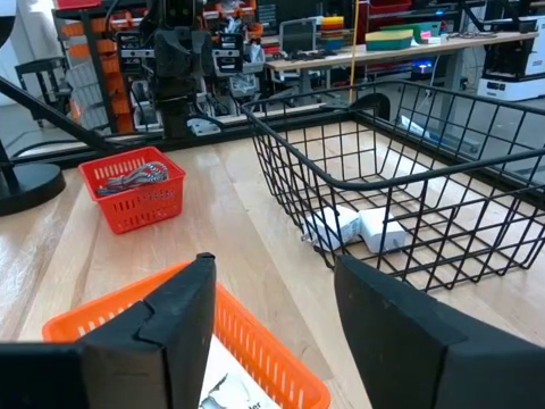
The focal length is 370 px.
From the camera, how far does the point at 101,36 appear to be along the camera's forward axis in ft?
7.709

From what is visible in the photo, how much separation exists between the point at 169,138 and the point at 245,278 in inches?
17.43

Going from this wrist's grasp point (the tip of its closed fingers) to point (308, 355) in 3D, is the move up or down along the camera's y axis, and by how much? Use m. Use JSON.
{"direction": "down", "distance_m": 0.089}

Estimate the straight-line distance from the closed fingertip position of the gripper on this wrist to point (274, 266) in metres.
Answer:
0.255

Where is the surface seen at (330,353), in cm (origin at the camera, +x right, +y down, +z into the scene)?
(4.1, 10.7, 26.8)

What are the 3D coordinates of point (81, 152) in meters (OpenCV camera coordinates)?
(-0.372, -0.100, 0.682)

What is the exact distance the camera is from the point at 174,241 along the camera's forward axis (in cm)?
41.1

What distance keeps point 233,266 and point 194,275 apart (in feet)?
0.926

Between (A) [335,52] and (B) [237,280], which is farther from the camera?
(A) [335,52]

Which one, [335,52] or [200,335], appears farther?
[335,52]

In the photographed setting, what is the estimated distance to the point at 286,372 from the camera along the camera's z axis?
0.199 m

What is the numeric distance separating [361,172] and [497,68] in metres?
3.698

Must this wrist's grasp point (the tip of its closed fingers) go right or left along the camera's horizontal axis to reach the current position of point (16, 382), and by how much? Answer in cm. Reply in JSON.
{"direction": "left", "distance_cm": 2.5}

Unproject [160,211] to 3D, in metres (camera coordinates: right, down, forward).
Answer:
(-0.139, 0.009, 0.444)

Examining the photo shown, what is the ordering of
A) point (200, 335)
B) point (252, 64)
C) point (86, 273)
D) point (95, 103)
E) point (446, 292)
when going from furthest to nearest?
point (95, 103)
point (252, 64)
point (86, 273)
point (446, 292)
point (200, 335)

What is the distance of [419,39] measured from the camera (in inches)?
95.69

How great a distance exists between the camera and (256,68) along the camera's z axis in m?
2.193

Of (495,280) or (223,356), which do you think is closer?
(223,356)

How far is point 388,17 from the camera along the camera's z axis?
12.139 feet

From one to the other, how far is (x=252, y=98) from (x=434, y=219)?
196.8cm

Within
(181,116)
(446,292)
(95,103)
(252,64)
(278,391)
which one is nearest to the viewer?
(278,391)

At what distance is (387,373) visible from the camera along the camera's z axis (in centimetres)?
7.7

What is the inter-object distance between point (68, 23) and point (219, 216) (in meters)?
2.699

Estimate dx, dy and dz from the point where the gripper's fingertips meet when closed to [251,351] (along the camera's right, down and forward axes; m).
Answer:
(-0.014, 0.071, 0.115)

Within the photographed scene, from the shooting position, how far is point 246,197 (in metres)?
0.500

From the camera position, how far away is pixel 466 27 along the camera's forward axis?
3.286 m

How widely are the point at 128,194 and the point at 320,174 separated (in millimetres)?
253
